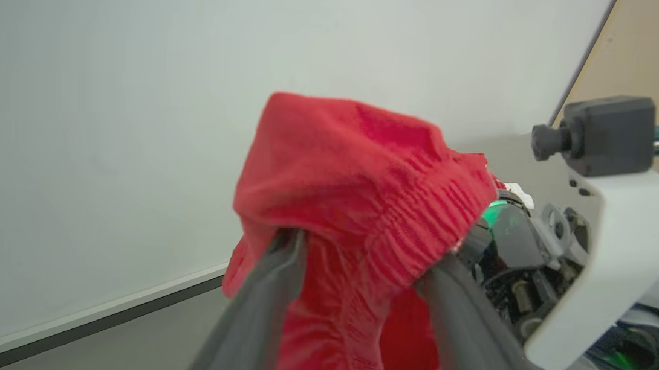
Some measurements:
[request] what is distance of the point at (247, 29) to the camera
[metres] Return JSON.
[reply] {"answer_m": 0.483}
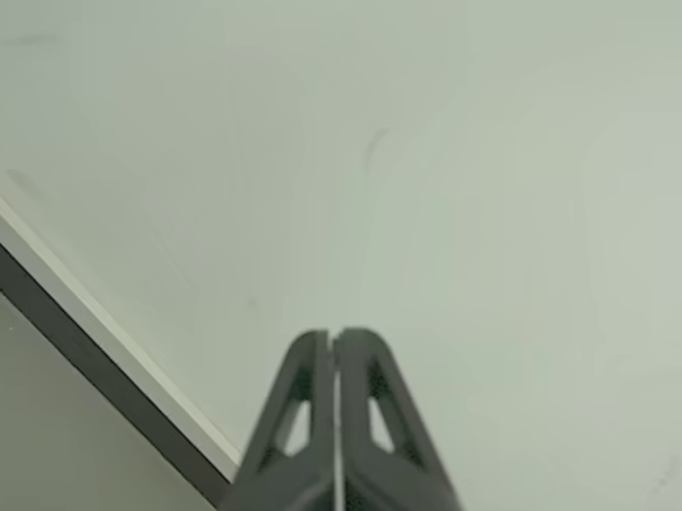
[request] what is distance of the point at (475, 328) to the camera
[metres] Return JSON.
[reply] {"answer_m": 0.660}
